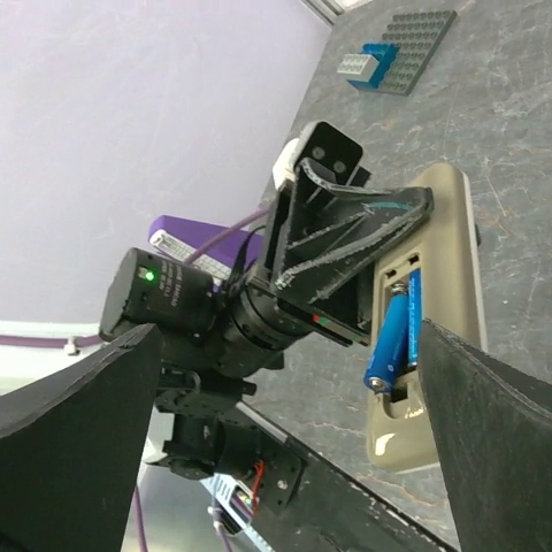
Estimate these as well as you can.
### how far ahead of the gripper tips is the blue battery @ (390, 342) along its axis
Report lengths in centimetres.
1.6 centimetres

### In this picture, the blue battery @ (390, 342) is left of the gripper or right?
right

